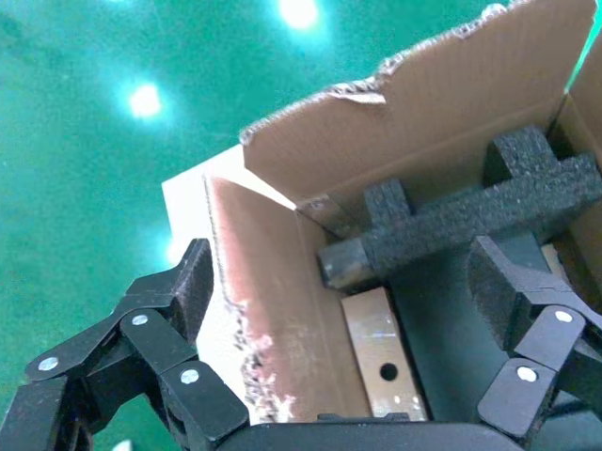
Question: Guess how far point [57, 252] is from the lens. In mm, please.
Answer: 603 mm

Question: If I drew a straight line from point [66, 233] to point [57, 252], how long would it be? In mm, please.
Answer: 30 mm

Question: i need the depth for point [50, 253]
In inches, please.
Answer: 23.9 in

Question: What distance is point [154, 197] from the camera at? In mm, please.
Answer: 564 mm

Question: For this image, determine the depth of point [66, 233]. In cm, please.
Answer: 60.3 cm

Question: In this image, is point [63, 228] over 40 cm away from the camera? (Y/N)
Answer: Y

